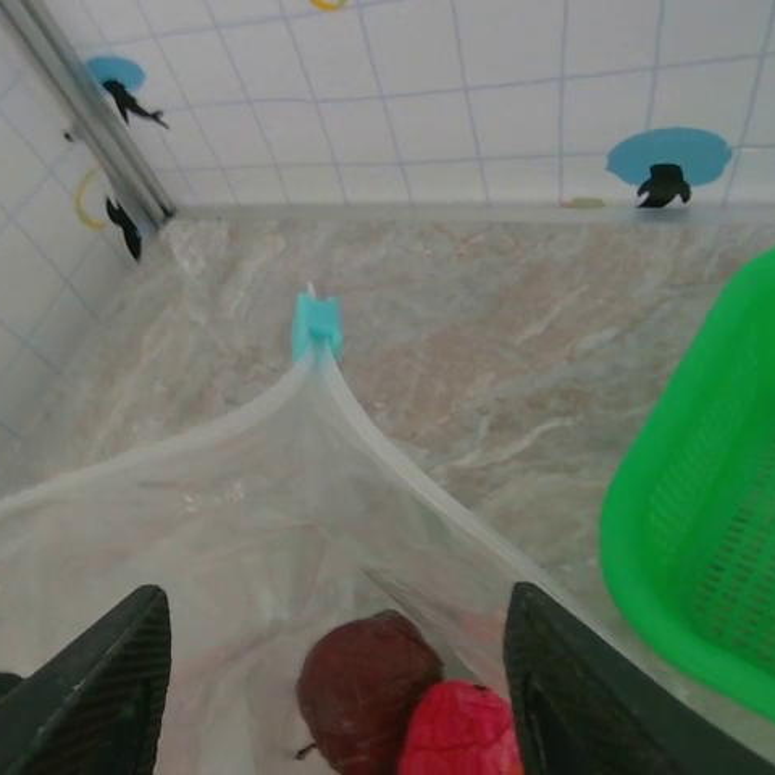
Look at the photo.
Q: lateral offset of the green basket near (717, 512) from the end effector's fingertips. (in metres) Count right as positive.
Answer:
+0.226
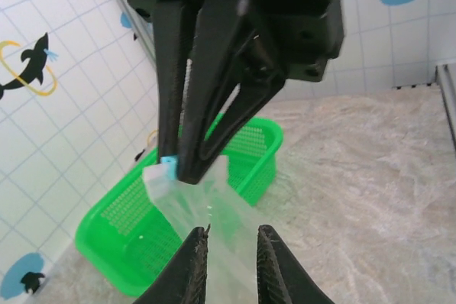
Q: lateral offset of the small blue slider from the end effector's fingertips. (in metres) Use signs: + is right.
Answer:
-0.027
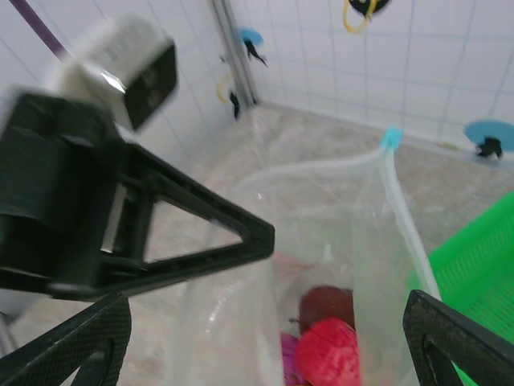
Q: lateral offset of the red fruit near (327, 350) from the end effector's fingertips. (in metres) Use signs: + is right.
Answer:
+0.060
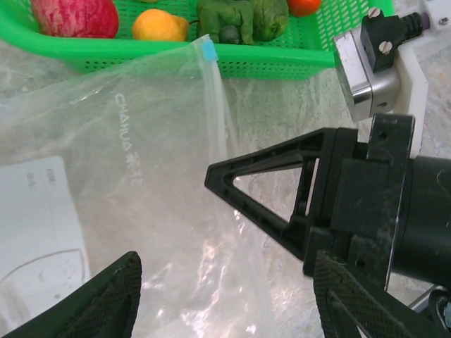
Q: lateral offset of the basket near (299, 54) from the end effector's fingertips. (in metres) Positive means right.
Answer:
+0.065
